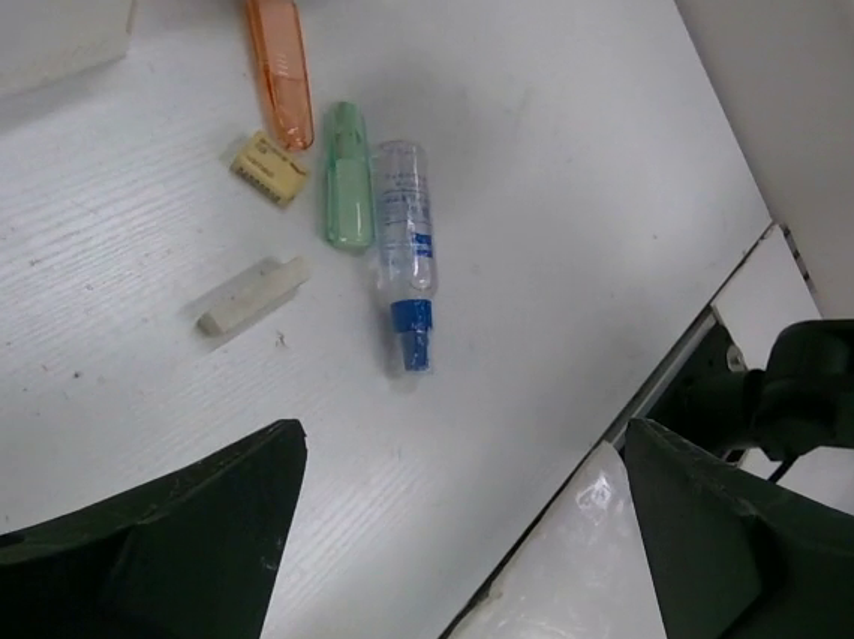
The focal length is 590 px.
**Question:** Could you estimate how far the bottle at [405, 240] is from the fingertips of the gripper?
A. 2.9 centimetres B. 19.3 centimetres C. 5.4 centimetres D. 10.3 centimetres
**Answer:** B. 19.3 centimetres

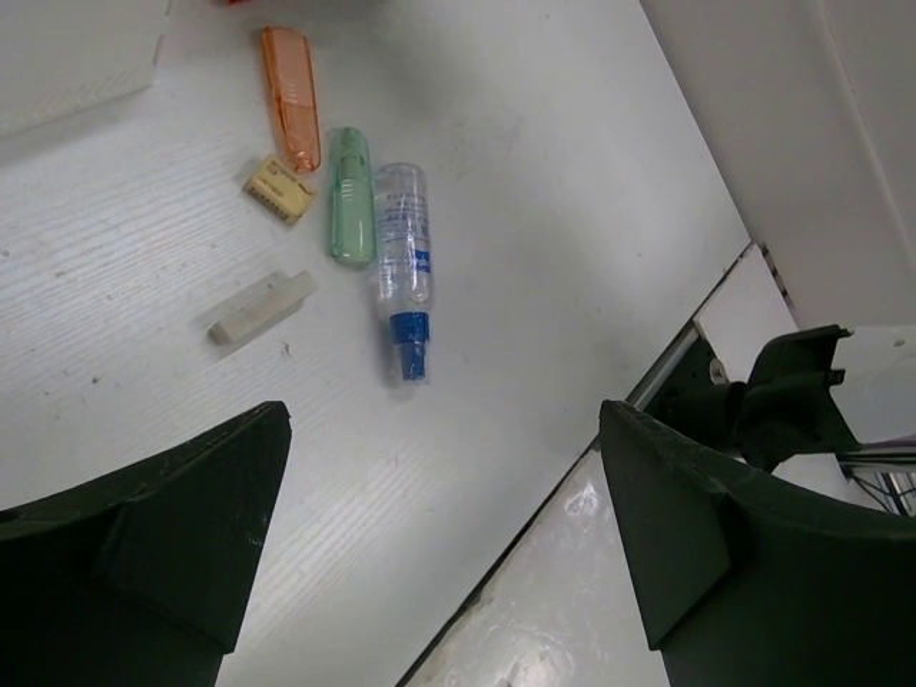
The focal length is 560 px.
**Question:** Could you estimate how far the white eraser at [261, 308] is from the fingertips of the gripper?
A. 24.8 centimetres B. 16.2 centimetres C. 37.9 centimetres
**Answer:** B. 16.2 centimetres

